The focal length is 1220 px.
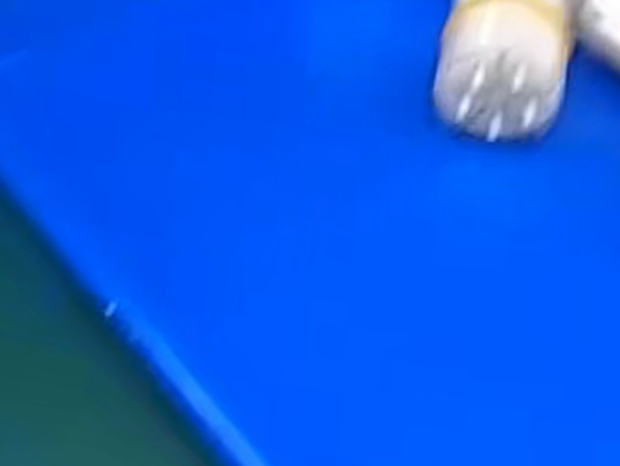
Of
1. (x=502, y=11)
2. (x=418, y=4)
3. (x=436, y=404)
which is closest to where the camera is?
(x=436, y=404)

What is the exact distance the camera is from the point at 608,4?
411 millimetres

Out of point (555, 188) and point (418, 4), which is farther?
point (418, 4)

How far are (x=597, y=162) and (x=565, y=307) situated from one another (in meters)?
0.062

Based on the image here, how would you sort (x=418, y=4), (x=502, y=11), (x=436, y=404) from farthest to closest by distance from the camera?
(x=418, y=4)
(x=502, y=11)
(x=436, y=404)

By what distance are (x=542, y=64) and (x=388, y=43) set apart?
0.311 feet

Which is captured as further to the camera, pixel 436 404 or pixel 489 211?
pixel 489 211

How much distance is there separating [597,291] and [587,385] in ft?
0.108

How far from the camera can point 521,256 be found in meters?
0.387

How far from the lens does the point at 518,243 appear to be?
391 millimetres

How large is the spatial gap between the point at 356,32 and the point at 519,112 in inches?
3.86

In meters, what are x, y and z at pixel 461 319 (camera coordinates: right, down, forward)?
(0.046, 0.026, 0.371)

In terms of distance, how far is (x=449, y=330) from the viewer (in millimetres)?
369

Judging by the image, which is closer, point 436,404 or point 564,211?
point 436,404

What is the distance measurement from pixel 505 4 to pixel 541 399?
0.417 ft

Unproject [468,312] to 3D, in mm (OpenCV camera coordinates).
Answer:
(49, 24, 373)

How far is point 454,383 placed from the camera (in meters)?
0.358

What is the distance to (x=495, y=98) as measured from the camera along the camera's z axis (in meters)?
0.384

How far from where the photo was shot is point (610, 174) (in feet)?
1.331

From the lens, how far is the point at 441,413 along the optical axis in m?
0.352

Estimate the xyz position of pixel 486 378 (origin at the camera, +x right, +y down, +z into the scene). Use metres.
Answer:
(0.052, 0.043, 0.360)

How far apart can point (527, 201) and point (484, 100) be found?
4.0 centimetres

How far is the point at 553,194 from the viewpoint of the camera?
0.404 meters
